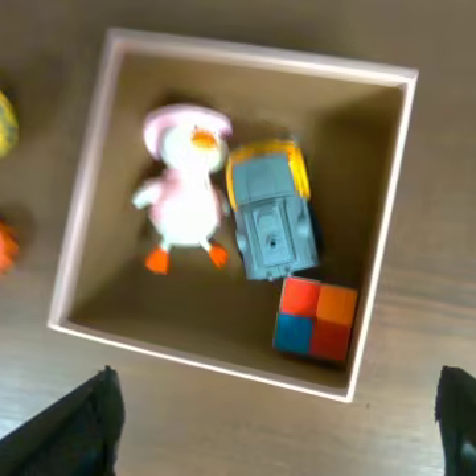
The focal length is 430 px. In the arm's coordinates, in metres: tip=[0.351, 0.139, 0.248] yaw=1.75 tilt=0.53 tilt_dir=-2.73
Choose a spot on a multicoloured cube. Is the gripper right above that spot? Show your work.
Multicoloured cube: pixel (317, 306)
Spot straight below the gripper: (308, 312)
Offset right in the picture: about 0.007 m
Offset up in the picture: about 0.004 m
Picture right, in the arm's axes = (cos(yaw), sin(yaw)) = (cos(1.75), sin(1.75)) = (-0.178, 0.984)
Picture up, in the arm's axes = (-sin(yaw), cos(yaw)) = (-0.984, -0.178)
Move = offset right * picture right + offset up * picture up = 0.007 * (-0.178, 0.984) + 0.004 * (-0.984, -0.178) = (-0.005, 0.006) m
Goal = tip + move = (0.351, 0.139) + (-0.005, 0.006) = (0.346, 0.145) m
Length of the move = sqrt((-0.005)^2 + 0.006^2) = 0.008 m
Lined up (within 0.02 m)? 0.008 < 0.02, so yes
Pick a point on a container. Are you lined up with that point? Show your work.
Container: pixel (191, 316)
Spot straight below the gripper: (308, 312)
Offset right in the picture: about -0.098 m
Offset up in the picture: about -0.011 m
Picture right, in the arm's axes = (cos(yaw), sin(yaw)) = (cos(1.75), sin(1.75)) = (-0.178, 0.984)
Picture up, in the arm's axes = (-sin(yaw), cos(yaw)) = (-0.984, -0.178)
Move = offset right * picture right + offset up * picture up = -0.098 * (-0.178, 0.984) + (-0.011) * (-0.984, -0.178) = (0.028, -0.094) m
Goal = tip + move = (0.351, 0.139) + (0.028, -0.094) = (0.379, 0.045) m
Length of the move = sqrt(0.028^2 + (-0.094)^2) = 0.098 m
Lined up (within 0.02 m)? 0.098 >= 0.02, so no
